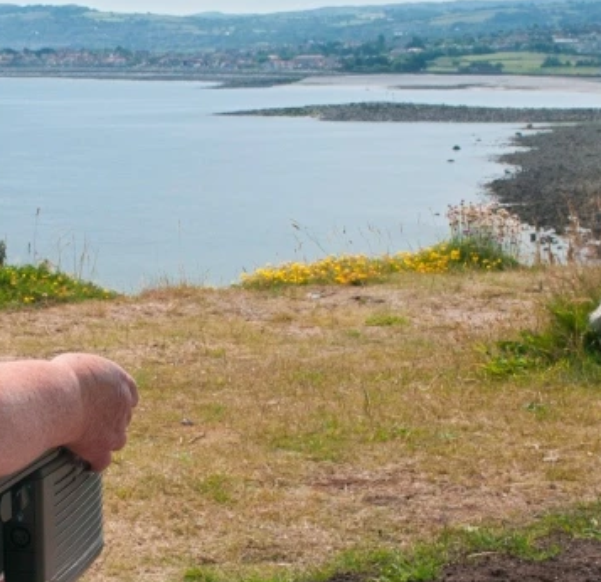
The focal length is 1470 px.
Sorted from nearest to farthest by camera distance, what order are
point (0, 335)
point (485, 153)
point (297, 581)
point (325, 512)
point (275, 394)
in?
1. point (297, 581)
2. point (325, 512)
3. point (275, 394)
4. point (0, 335)
5. point (485, 153)

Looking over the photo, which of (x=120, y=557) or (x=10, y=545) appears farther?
(x=120, y=557)

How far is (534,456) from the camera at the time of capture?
6.53 metres

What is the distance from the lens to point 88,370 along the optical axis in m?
2.29

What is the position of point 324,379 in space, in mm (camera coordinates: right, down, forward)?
(133, 499, 8269)

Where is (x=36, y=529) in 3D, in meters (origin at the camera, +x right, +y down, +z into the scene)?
(-0.40, 0.36, 2.21)

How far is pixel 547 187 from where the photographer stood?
1469 inches

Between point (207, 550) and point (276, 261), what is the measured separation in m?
12.3

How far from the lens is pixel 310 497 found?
19.6 feet

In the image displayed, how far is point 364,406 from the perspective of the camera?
7527mm

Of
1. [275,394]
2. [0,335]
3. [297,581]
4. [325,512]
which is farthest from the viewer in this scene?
[0,335]

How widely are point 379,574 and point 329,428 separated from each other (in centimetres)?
219

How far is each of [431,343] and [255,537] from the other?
407cm

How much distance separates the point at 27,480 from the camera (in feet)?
7.21

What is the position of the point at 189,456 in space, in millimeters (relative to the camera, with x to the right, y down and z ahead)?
(-505, 754, 6651)

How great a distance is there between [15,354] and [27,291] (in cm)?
221

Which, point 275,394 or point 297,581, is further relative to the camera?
point 275,394

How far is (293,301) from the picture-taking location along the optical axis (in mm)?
11469

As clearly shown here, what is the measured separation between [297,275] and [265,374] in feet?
14.2

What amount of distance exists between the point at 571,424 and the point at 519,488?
1103 millimetres

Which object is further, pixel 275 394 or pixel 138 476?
pixel 275 394

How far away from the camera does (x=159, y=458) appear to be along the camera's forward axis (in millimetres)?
6630

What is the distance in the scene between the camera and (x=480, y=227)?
14.7 m
